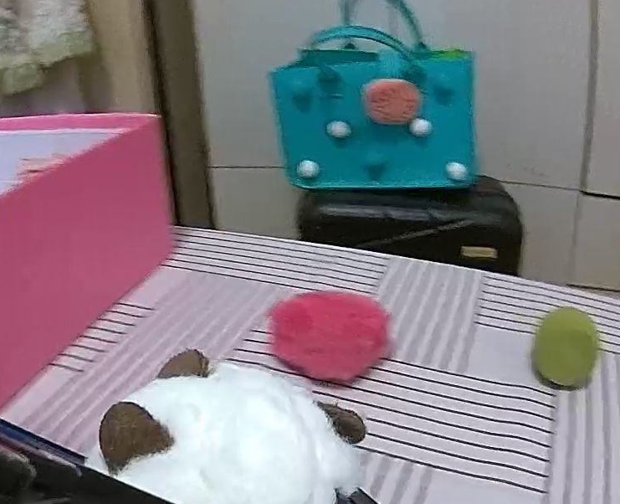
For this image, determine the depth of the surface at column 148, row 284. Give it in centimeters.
42.8 centimeters
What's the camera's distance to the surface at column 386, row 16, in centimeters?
101.3 centimeters
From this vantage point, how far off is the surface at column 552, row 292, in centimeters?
42.0 centimeters
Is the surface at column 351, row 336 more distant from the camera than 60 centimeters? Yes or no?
No
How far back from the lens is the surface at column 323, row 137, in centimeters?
94.0 centimeters
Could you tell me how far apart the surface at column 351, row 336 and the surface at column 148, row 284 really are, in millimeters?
179 millimeters
